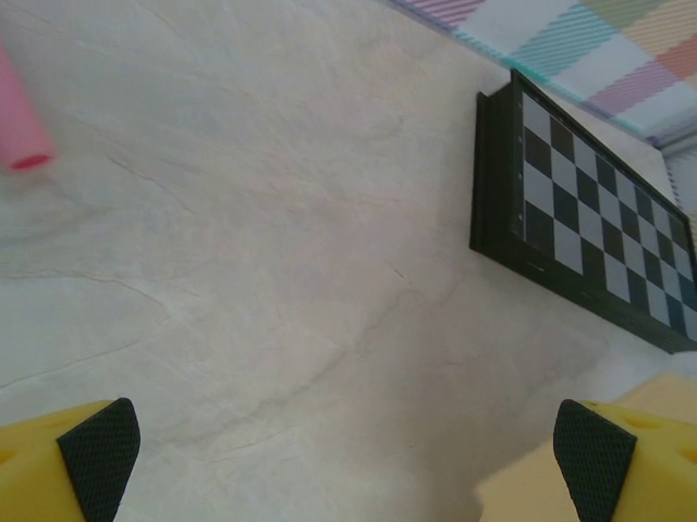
What distance is the spot at (272,396) from the camera at (cm)? 23.4 cm
What's the range from the camera to the spot at (478,159) (cm)? 39.4 cm
Need depth of the spot at (521,324) from the camera. (in cm) 37.1 cm
how far away is the spot at (304,335) from the camera in this shot
(in cm) 25.5 cm
